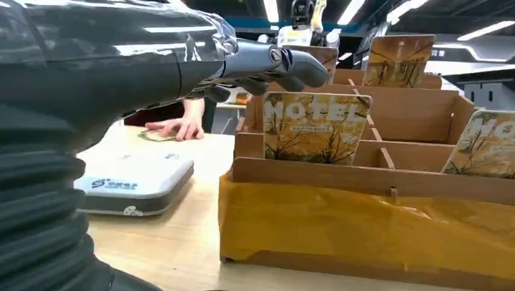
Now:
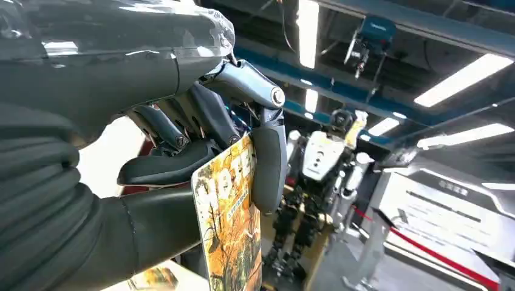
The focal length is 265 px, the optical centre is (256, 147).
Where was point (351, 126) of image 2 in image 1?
[313, 9]
